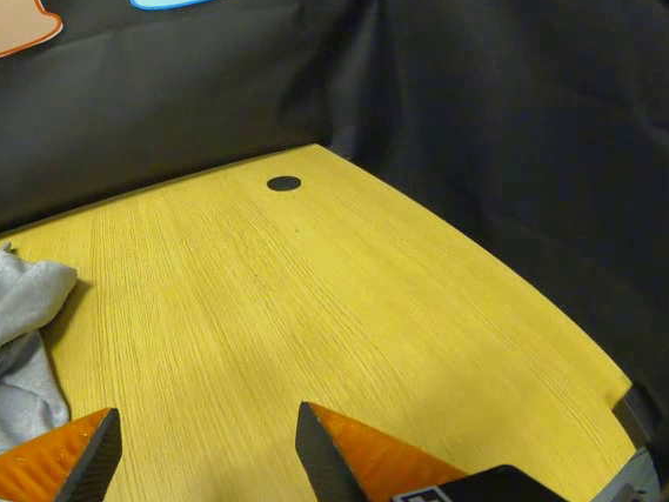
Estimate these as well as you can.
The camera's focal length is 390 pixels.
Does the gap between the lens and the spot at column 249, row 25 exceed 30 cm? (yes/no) Yes
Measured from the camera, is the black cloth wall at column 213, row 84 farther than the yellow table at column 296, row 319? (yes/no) Yes
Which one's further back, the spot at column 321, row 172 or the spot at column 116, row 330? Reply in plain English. Given the spot at column 321, row 172 and the spot at column 116, row 330, the farther one from the lens is the spot at column 321, row 172.
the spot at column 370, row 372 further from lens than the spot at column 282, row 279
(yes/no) No
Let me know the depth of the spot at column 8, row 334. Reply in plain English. Looking through the camera, the spot at column 8, row 334 is about 23.3 cm away.
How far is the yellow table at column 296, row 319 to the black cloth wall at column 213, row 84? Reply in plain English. Going straight from the yellow table at column 296, row 319 to the black cloth wall at column 213, row 84 covers 47.1 cm.
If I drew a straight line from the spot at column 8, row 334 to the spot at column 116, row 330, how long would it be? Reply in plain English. The distance of the spot at column 8, row 334 from the spot at column 116, row 330 is about 10.8 cm.
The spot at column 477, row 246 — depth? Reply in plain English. From the lens, the spot at column 477, row 246 is about 43.1 cm away.
